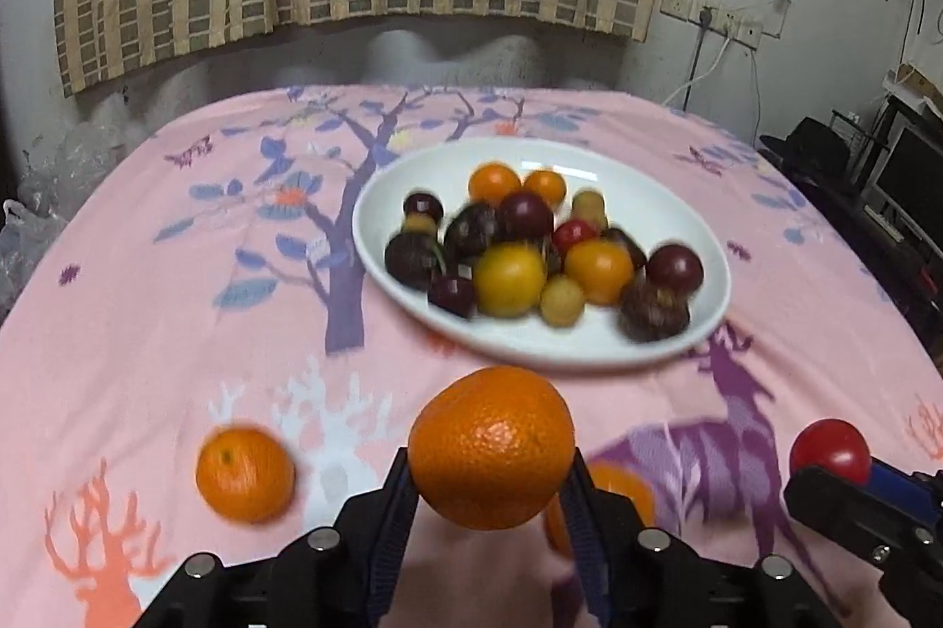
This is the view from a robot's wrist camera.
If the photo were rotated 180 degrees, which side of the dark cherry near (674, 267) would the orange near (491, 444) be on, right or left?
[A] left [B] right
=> B
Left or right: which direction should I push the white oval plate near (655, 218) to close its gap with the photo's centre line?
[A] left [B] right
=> A
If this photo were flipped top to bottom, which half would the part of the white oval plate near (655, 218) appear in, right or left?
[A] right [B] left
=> A
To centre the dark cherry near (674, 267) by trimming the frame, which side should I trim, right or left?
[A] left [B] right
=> A
